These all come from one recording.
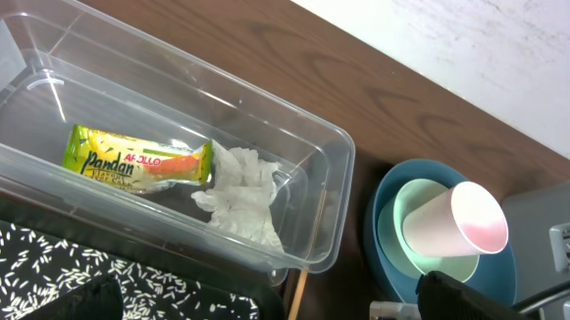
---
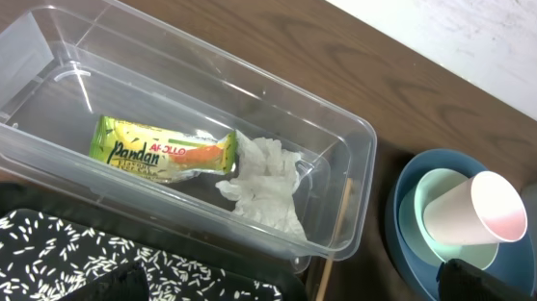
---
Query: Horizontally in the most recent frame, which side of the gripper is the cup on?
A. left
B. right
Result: B. right
